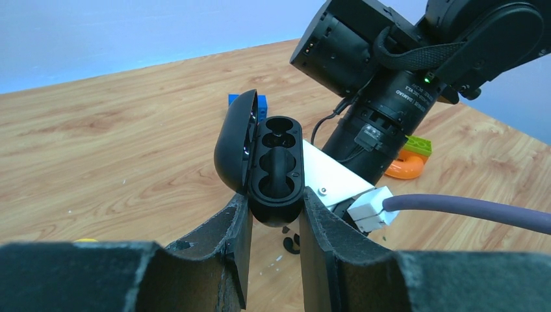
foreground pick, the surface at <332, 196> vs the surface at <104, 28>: surface at <332, 196>
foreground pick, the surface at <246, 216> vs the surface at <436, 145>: surface at <246, 216>
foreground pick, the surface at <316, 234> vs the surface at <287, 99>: surface at <316, 234>
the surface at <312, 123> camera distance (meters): 0.503
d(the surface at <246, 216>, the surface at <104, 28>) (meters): 0.573
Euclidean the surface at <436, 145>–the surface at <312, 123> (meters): 0.227
